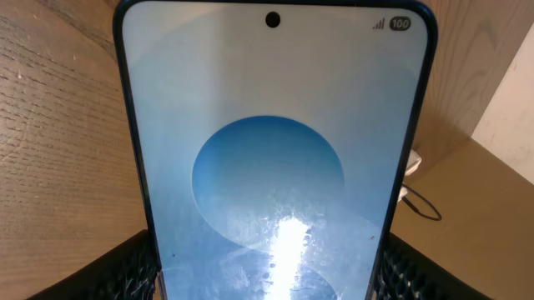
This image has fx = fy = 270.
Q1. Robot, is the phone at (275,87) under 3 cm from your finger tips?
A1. No.

